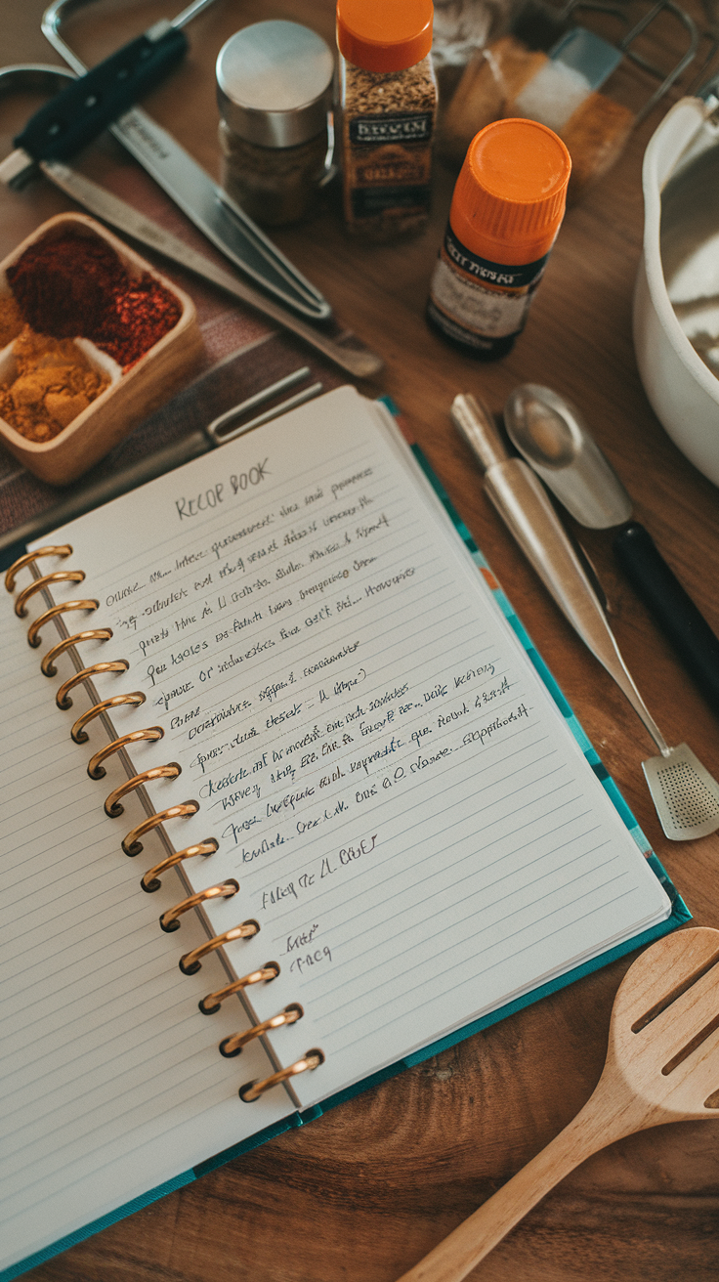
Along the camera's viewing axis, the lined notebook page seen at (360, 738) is 31 centimetres out.
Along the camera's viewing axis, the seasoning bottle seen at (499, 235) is 30 centimetres out.
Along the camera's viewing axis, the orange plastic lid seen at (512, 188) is 29 centimetres out.
